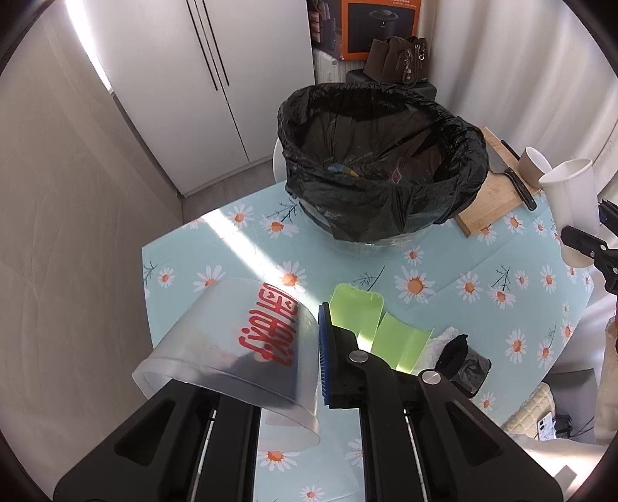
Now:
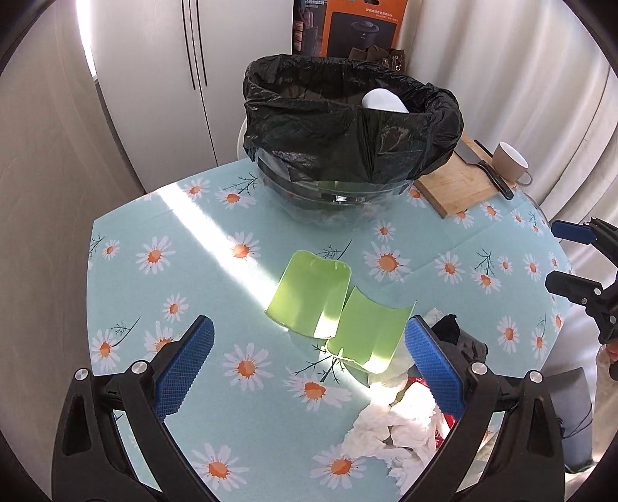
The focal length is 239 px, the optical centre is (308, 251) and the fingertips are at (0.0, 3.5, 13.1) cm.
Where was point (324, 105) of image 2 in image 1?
[361, 182]
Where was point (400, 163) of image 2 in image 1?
[428, 218]
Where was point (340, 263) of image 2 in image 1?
[375, 294]
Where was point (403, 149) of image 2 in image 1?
[430, 209]
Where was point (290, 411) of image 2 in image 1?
[332, 411]
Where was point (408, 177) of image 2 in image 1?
[435, 222]
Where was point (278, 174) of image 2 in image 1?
[320, 220]
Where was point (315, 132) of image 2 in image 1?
[354, 201]
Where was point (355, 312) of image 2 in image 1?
[386, 333]
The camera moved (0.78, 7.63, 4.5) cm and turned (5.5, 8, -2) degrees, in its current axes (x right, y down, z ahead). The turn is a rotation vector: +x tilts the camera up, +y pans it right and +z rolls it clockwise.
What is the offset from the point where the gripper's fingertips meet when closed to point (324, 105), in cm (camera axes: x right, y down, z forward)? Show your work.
Match in image 1: (361, 182)
Lens distortion: too large to triangulate
Depth by eye ~ 16.1 cm
Right of the camera ~ 1.3 cm
Down from the camera ~ -11.4 cm
From the fingertips = (right, down, depth) - fingertips = (1.3, -11.4, 16.1) - (0.0, 3.5, 13.1) = (1.3, -14.9, 3.0) cm
Would the fingertips close on that exact spot? no
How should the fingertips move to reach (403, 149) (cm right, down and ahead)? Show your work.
Match in image 1: (430, 209)
Lens distortion: too large to triangulate
Depth by eye ~ 19.3 cm
Right of the camera ~ 8.7 cm
Down from the camera ~ -9.4 cm
From the fingertips = (right, down, depth) - fingertips = (8.7, -9.4, 19.3) - (0.0, 3.5, 13.1) = (8.7, -12.9, 6.2) cm
Would the fingertips close on that exact spot? no
